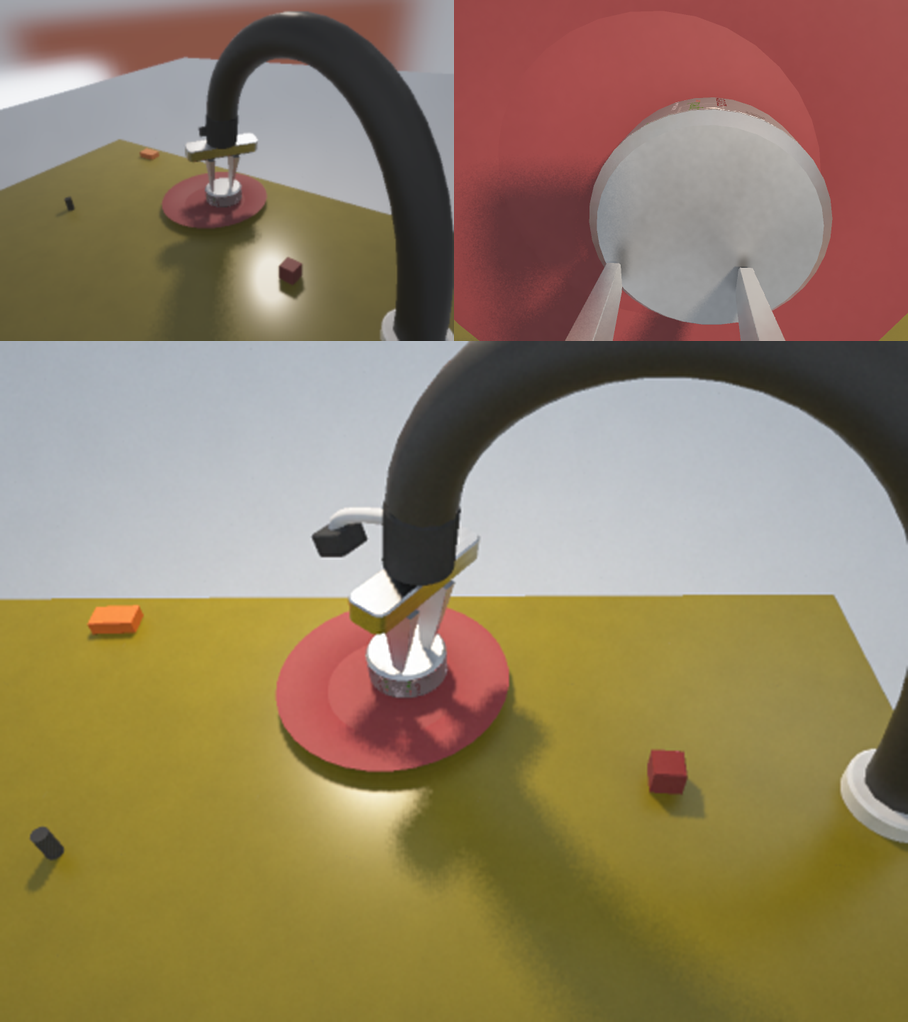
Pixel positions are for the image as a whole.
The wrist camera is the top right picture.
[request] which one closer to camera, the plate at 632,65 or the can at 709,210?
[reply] It looks like the can is nearer.
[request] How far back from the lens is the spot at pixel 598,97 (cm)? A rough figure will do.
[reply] The camera is 14 centimeters from the spot at pixel 598,97.
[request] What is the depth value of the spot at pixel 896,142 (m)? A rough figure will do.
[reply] Depth: 0.13 meters.
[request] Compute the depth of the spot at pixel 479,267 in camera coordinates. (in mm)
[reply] 164 millimeters from the camera.
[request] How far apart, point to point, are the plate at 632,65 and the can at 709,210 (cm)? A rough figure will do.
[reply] 6 centimeters
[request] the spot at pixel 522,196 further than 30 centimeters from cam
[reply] No.
